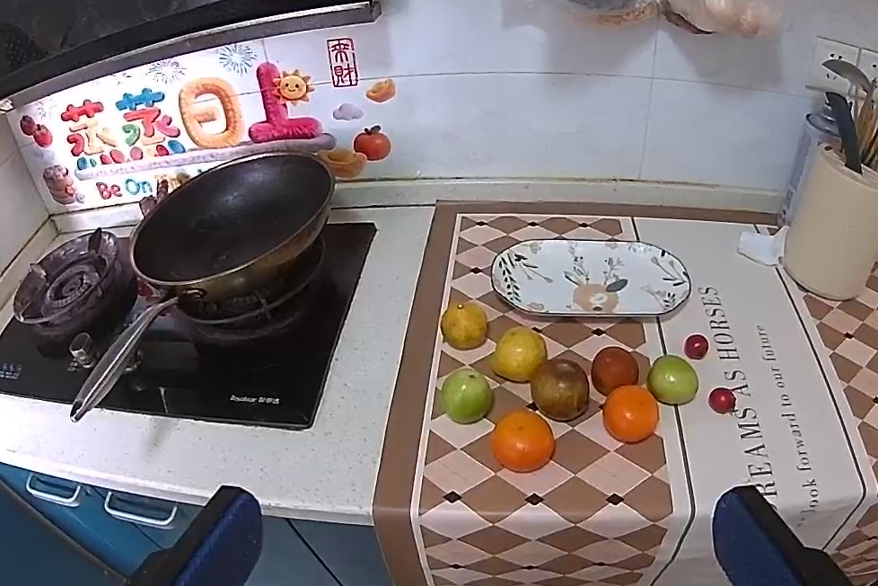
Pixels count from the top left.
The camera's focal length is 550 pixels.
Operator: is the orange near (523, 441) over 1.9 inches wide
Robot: Yep.
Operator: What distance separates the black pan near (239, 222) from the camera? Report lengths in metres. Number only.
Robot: 0.782
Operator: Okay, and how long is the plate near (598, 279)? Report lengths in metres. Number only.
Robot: 0.281
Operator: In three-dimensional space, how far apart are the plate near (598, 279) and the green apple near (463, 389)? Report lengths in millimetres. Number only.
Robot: 286
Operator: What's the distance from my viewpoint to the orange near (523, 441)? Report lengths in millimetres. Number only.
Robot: 547
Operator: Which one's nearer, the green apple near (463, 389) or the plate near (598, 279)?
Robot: green apple
